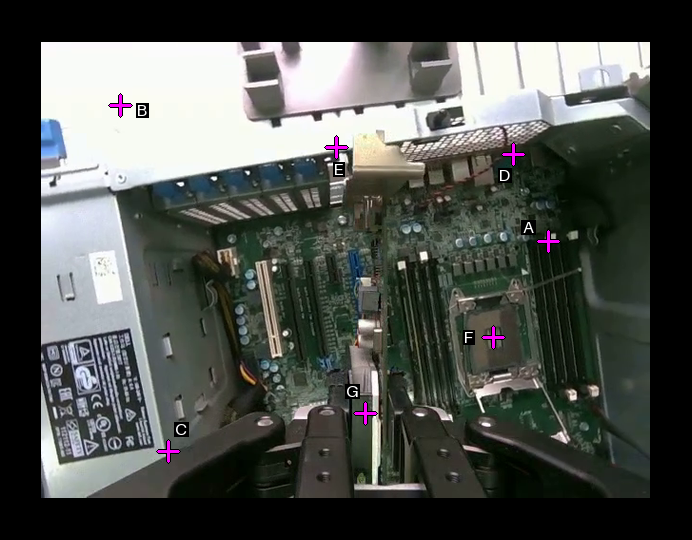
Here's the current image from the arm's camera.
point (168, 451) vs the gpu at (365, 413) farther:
point (168, 451)
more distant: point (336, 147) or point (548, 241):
point (548, 241)
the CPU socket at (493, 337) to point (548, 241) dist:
0.10 meters
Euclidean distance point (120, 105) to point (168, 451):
0.31 meters
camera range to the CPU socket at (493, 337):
0.34 meters
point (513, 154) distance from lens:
0.33 meters
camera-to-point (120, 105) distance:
0.34 meters
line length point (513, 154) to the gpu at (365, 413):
0.29 meters
